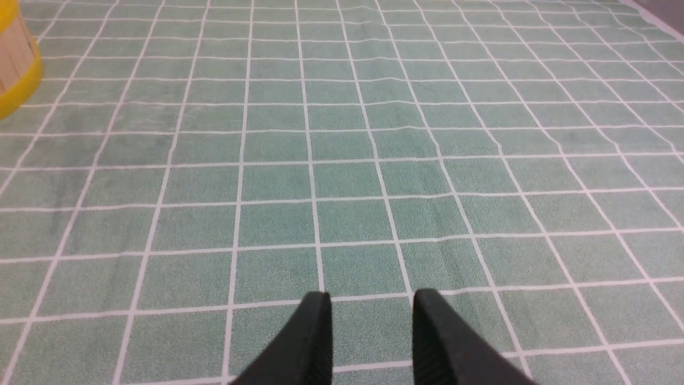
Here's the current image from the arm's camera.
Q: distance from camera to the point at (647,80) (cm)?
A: Approx. 47.4 cm
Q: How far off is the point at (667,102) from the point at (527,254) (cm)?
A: Approx. 26.7 cm
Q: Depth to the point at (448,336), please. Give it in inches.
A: Approx. 3.6 in
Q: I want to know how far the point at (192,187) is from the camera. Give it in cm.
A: Approx. 31.9 cm
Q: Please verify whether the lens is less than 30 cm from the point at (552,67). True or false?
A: False
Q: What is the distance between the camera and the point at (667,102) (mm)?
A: Approx. 446 mm
